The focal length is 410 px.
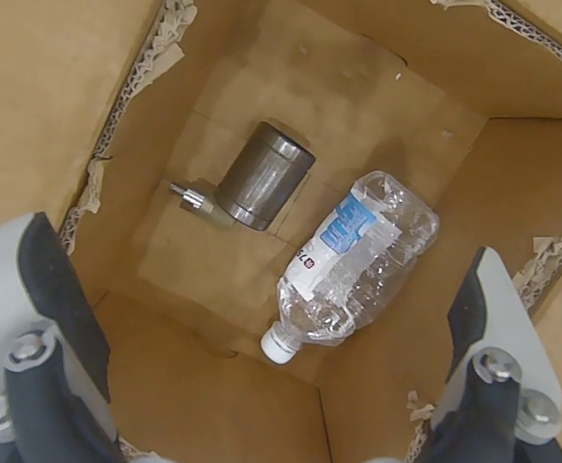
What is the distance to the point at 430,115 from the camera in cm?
34.2

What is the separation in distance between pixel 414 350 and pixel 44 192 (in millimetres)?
243

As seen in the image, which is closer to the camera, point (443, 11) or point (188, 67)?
point (443, 11)

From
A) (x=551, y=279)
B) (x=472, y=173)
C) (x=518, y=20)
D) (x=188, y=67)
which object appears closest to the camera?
(x=518, y=20)

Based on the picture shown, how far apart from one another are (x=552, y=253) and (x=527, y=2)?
0.408ft

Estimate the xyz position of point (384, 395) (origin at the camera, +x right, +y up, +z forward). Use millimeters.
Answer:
(73, -116, 289)

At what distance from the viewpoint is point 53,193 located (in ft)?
0.609

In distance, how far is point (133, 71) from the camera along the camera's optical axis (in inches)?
7.15

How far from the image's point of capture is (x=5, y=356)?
0.259ft

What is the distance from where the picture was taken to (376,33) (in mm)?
299

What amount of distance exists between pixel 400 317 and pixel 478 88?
17.7cm

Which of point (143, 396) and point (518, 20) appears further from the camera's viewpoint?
point (143, 396)

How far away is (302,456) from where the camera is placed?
303mm

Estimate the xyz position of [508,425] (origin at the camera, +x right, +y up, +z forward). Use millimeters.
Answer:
(46, -40, 82)

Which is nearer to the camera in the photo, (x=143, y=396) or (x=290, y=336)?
(x=143, y=396)

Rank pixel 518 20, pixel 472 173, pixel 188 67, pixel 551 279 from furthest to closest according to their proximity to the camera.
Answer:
1. pixel 472 173
2. pixel 188 67
3. pixel 551 279
4. pixel 518 20

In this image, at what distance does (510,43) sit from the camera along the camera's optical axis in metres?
0.197

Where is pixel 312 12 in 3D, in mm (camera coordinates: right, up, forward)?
(25, 172, 320)

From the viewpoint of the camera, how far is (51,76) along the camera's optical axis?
0.545ft

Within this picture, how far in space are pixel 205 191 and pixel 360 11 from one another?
7.03 inches

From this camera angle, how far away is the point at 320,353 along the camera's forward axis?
382 mm

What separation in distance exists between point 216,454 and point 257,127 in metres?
0.230

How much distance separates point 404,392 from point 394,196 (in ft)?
0.470
